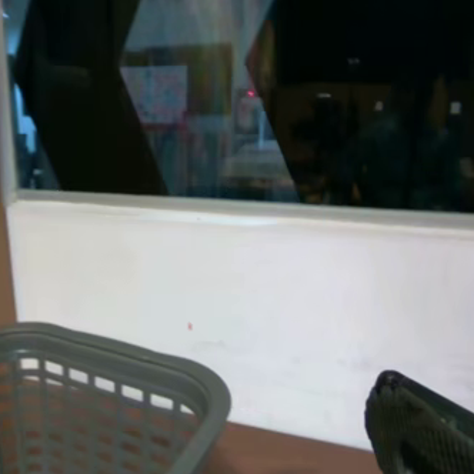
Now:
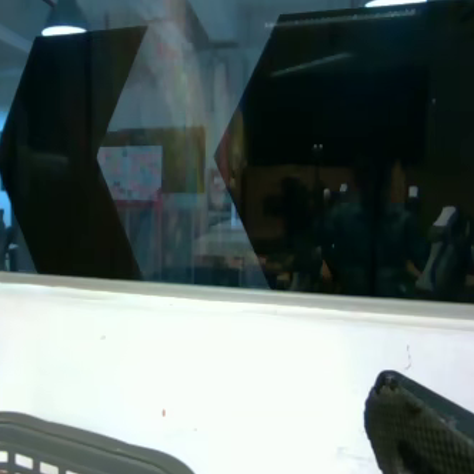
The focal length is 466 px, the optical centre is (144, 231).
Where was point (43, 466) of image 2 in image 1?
[73, 372]
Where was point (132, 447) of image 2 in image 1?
[159, 355]
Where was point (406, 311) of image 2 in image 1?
[447, 225]
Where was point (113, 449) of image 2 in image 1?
[141, 356]
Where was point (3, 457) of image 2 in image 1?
[34, 364]
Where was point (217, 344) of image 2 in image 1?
[245, 259]
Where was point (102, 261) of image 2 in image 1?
[126, 177]
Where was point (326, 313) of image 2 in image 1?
[360, 227]
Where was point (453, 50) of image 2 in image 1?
out of view
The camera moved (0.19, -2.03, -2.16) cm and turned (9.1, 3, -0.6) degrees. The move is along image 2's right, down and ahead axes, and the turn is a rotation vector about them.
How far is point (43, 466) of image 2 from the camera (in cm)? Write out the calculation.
Match in image 1: (73, 372)
Lens distortion: small
With the camera's turn undone = (73, 372) rotated by (-9.1, -3, 0.6) degrees = (40, 459)
Parallax in y = 459 − 466 = -7 px, too small to triangulate
Depth by eye ≈ 52.4 cm
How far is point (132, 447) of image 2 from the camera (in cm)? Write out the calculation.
Match in image 1: (159, 355)
Lens distortion: small
With the camera's turn undone = (159, 355) rotated by (-9.1, -3, 0.6) degrees = (133, 438)
Parallax in y = 438 − 447 = -9 px, too small to triangulate
Depth by eye ≈ 48.4 cm
